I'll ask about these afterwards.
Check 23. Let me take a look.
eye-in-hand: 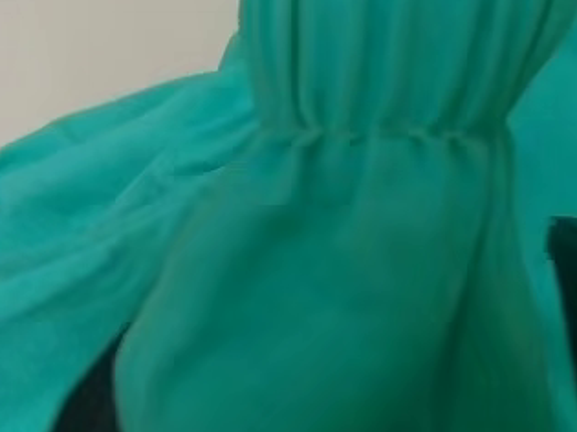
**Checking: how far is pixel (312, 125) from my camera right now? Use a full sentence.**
From the lens, pixel (312, 125) is about 7.6 centimetres away.

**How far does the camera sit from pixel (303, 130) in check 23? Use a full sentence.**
Pixel (303, 130) in check 23 has a depth from the camera of 7.7 centimetres.

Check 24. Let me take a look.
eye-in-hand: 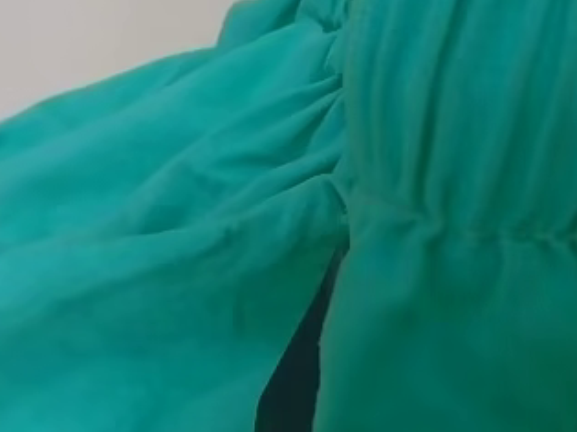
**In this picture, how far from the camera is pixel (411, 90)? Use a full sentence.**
Seen from the camera, pixel (411, 90) lies at a depth of 5.7 centimetres.

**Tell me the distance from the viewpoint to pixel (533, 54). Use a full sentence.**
In this image, the depth of pixel (533, 54) is roughly 5.4 centimetres.

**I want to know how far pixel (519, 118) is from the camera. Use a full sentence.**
From where the picture was taken, pixel (519, 118) is about 5.5 centimetres away.

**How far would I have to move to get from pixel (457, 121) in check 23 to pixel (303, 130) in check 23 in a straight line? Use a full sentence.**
The straight-line distance between pixel (457, 121) in check 23 and pixel (303, 130) in check 23 is 1.7 centimetres.

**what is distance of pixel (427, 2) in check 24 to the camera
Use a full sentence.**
Pixel (427, 2) in check 24 has a depth from the camera of 5.6 centimetres.

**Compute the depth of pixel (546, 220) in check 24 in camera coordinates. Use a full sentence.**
Pixel (546, 220) in check 24 is at a depth of 5.7 centimetres.

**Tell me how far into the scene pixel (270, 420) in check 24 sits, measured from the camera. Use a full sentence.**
The z-distance from the camera to pixel (270, 420) in check 24 is 6.6 centimetres.

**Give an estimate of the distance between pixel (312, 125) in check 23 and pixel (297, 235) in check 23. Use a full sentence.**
The vector from pixel (312, 125) in check 23 to pixel (297, 235) in check 23 has a length of 1.3 centimetres.

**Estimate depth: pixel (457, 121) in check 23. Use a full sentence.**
The range from the camera to pixel (457, 121) in check 23 is 7.6 centimetres.

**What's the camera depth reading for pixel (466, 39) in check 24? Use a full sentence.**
From where the picture was taken, pixel (466, 39) in check 24 is about 5.5 centimetres away.

